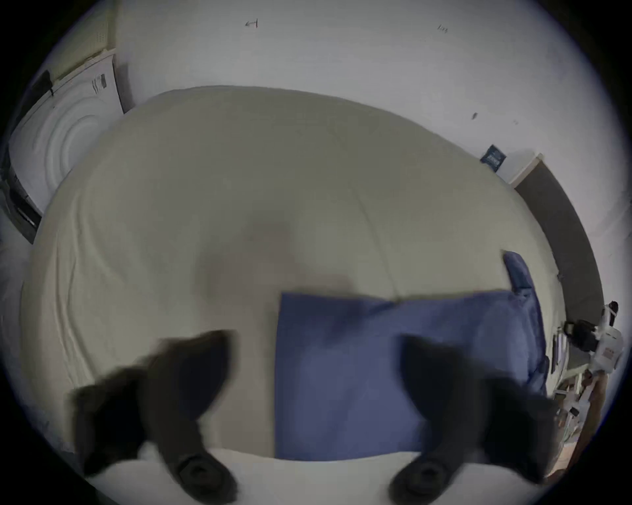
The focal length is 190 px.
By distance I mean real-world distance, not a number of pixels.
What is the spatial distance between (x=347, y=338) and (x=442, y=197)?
328 mm

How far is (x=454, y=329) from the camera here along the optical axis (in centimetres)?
17.8

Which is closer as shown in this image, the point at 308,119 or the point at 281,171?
the point at 281,171

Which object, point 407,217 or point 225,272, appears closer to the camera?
point 225,272

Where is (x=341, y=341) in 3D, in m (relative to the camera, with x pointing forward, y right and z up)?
(0.152, 0.022, -0.078)

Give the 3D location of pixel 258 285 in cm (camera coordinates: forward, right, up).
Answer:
(16.5, -5.4, -3.0)

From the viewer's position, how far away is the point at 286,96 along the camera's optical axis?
16.83 inches

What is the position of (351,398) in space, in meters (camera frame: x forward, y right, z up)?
(0.130, 0.031, -0.129)

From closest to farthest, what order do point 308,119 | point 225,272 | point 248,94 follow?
point 225,272 → point 308,119 → point 248,94

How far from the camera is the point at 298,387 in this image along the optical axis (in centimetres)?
13.1

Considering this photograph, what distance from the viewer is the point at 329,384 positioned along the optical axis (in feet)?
0.440

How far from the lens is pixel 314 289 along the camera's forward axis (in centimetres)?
17.4

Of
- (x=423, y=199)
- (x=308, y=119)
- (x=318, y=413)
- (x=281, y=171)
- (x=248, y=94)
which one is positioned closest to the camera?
(x=318, y=413)

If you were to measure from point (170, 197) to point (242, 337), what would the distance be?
199 mm

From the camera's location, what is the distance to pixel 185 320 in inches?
5.31

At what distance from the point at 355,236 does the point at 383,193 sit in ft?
0.339

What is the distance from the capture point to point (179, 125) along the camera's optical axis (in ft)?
0.891

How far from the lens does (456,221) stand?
0.281 metres

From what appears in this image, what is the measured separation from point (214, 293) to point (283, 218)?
0.108m

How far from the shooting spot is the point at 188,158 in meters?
0.224

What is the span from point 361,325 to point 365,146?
332 mm

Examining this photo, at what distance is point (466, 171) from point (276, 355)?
695mm

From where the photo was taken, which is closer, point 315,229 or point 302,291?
point 302,291
